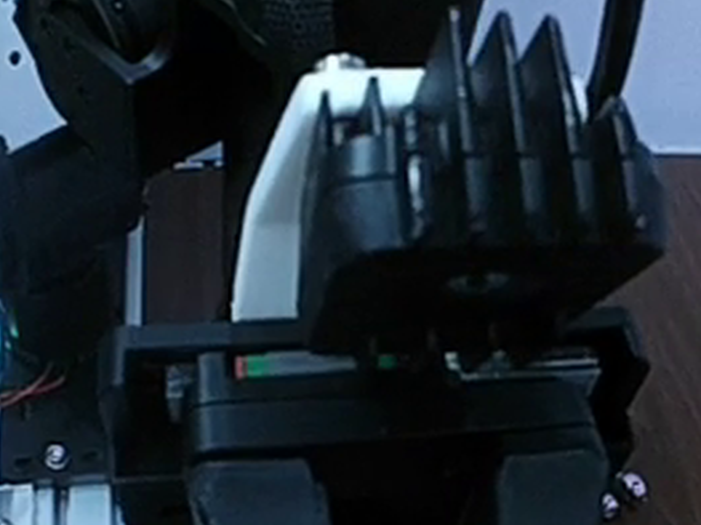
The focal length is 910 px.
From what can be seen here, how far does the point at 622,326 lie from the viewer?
6.50 inches

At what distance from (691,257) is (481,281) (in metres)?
0.55

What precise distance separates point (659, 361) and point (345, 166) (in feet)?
1.59

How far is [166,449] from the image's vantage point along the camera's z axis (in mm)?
162

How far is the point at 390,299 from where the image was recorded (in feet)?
0.33

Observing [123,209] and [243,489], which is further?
[123,209]

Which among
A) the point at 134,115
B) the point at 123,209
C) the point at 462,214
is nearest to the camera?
the point at 462,214

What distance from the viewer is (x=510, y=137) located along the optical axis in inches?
3.22

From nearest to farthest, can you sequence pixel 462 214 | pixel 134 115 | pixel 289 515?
pixel 462 214, pixel 289 515, pixel 134 115

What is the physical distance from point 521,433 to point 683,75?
2.134ft

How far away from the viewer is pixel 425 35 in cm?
18.4

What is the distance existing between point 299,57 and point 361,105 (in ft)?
0.28

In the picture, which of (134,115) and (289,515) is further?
(134,115)

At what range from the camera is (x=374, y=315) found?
0.358 ft

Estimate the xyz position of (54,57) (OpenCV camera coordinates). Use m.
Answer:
(-0.087, -0.060, 0.252)

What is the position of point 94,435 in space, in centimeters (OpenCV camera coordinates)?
(-13.4, 8.7, 45.3)

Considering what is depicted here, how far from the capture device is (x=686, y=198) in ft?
2.13

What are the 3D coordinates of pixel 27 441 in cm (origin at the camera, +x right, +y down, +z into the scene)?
(-17.0, 8.9, 44.7)

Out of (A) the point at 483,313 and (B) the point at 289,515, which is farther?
(B) the point at 289,515

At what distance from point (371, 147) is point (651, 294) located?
0.52 m

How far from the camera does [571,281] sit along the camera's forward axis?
0.319ft

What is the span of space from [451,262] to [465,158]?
12 millimetres

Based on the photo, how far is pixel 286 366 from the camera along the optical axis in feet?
0.50
